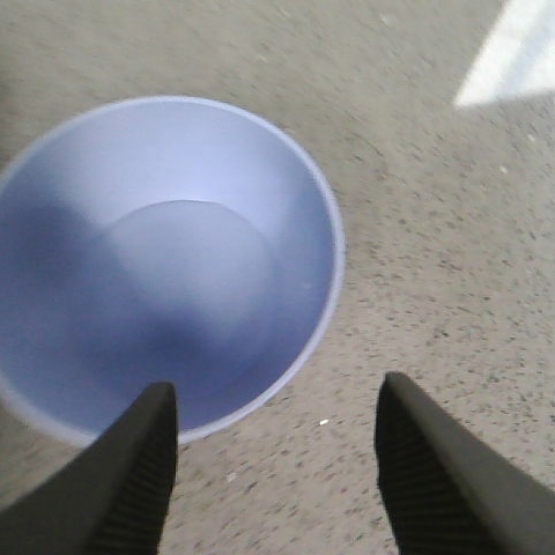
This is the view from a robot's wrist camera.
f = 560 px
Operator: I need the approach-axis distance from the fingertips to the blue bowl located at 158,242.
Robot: roughly 187 millimetres
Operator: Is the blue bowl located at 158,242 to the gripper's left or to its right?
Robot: left
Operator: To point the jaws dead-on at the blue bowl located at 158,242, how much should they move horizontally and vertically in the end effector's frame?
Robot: 62 millimetres left, 23 millimetres down
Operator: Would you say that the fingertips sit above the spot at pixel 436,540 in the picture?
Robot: yes
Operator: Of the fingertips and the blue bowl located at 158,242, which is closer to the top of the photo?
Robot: the blue bowl located at 158,242
